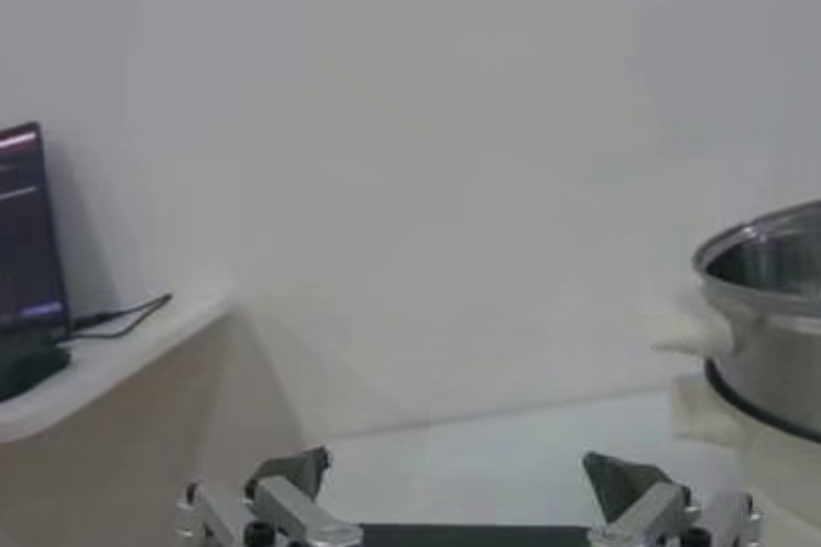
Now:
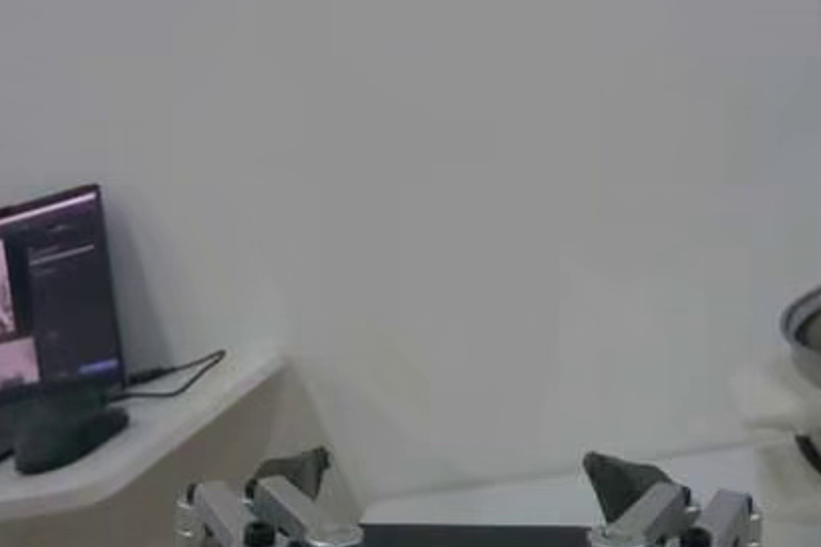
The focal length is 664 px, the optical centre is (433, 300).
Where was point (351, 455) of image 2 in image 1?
[298, 395]
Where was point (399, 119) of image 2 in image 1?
[344, 61]
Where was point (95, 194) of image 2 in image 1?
[35, 133]
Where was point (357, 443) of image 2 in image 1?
[304, 386]
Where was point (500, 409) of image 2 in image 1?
[443, 351]
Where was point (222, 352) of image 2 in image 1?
[168, 296]
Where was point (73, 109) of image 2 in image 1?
[9, 45]
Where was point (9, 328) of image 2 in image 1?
out of view
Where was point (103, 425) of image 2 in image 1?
[42, 362]
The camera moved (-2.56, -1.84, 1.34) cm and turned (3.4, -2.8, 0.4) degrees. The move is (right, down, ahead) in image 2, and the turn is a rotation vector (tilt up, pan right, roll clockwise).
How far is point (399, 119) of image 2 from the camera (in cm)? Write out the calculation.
In image 1: (344, 61)
Lens distortion: small
Without the rotation = (344, 61) rotated by (-3.4, 2.8, -0.4) degrees = (377, 106)
Disparity in x = 377 - 399 = -22 px
Pixels from centre = 377 - 433 = -56 px
Depth = (focal length · move right - pixels from centre · move ahead) / disparity = (664 · (-2.56) - (-56) · 1.34) / (-22) = (-1699.84 - (-75.04)) / (-22) = -1624.8 / (-22) = 73.9 cm
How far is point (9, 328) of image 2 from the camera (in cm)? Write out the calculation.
In image 1: out of view, so can't triangulate
Depth by eye ≈ 84.8 cm
